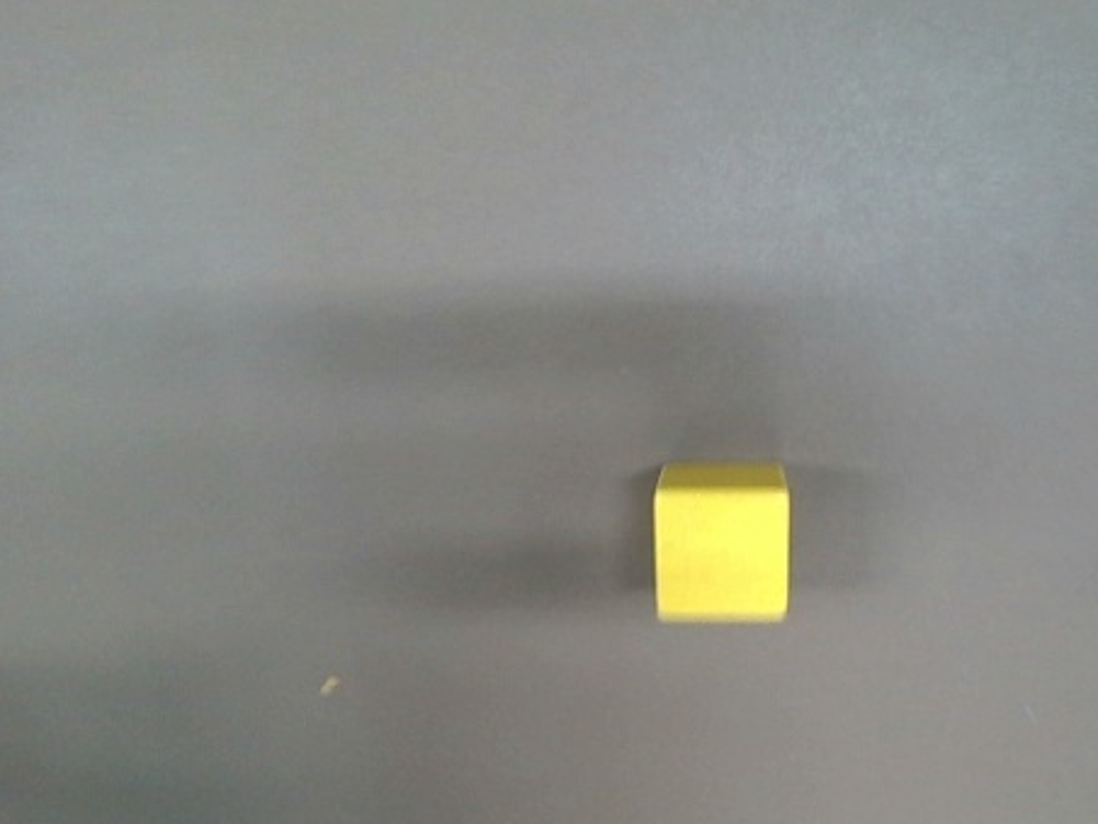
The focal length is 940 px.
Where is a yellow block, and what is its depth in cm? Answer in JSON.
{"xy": [722, 514], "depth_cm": 34.1}
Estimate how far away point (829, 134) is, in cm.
34.8
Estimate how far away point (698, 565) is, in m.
0.347
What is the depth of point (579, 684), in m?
0.420
